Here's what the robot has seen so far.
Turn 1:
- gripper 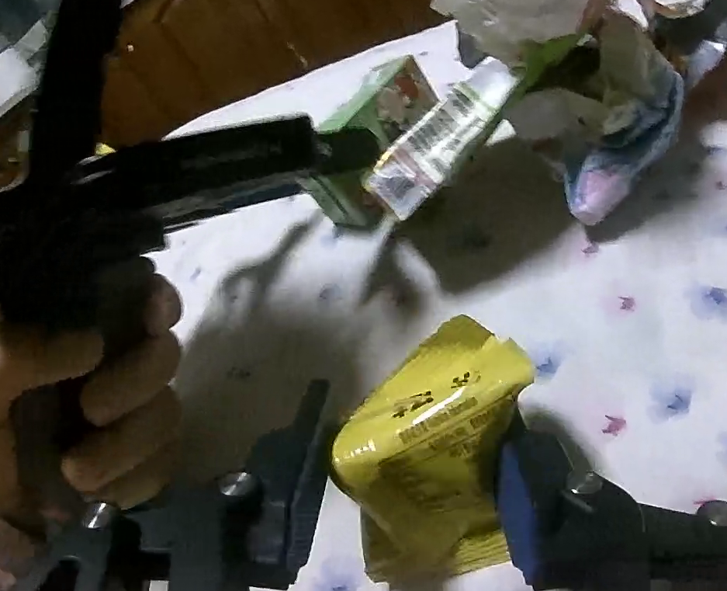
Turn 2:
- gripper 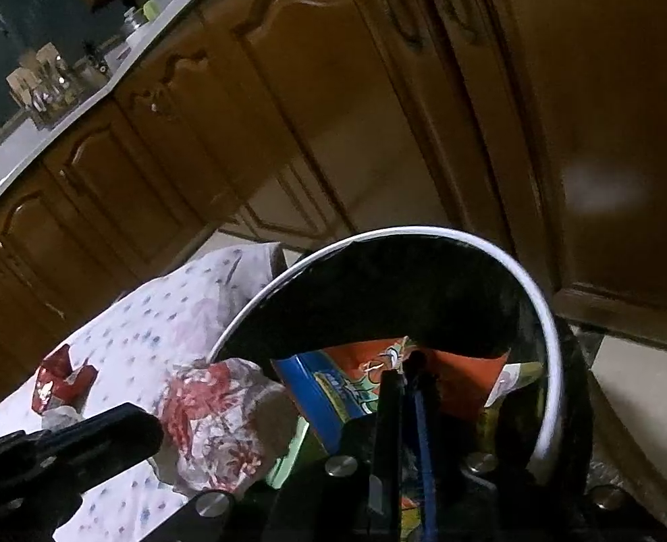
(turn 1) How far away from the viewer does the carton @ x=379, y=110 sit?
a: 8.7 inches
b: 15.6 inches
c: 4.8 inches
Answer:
a
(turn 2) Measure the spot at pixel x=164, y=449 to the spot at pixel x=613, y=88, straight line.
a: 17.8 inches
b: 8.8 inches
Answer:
a
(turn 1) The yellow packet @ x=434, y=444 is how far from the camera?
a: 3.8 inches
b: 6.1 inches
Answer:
a
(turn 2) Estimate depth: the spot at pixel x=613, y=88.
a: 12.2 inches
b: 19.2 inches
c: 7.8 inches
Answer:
a
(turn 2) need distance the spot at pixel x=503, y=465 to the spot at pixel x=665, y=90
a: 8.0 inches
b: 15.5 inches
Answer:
b
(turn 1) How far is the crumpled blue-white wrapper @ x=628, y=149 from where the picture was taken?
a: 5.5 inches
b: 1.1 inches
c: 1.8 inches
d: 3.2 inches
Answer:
a
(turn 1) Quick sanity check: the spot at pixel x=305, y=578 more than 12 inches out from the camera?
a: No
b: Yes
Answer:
a
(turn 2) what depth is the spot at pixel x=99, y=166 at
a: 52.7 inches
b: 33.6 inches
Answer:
a
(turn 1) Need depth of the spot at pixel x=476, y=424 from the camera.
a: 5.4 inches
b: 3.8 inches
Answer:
b
